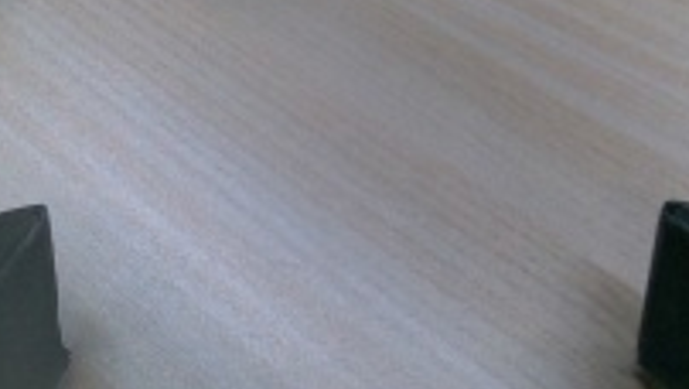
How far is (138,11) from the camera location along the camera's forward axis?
129mm

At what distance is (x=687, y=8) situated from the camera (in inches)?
5.29

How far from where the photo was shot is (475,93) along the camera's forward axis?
0.124 meters

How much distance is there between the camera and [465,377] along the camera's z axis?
0.101 meters

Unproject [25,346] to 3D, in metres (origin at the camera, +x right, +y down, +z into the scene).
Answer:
(-0.034, 0.016, 0.075)

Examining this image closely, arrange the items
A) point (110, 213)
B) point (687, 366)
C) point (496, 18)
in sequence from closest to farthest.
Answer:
point (687, 366), point (110, 213), point (496, 18)

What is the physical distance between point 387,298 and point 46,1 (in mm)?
81

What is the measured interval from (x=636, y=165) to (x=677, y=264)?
0.119ft

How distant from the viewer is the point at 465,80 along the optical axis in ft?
0.411

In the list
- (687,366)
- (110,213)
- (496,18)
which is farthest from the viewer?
(496,18)

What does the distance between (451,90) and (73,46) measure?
6.5cm

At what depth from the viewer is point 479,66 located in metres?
0.127

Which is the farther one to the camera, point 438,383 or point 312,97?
point 312,97

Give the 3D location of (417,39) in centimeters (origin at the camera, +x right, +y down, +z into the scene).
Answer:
(1.2, -2.7, 12.9)

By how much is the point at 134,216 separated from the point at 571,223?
6.5cm

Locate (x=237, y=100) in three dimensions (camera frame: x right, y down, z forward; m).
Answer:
(-0.018, -0.015, 0.121)

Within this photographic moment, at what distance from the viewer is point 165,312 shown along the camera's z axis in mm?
103

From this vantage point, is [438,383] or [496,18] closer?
[438,383]

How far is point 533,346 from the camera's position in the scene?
104mm

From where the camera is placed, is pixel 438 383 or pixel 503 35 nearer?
pixel 438 383

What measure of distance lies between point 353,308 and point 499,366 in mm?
21

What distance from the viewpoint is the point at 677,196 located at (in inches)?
4.58

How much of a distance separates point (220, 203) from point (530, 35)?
6.1 cm
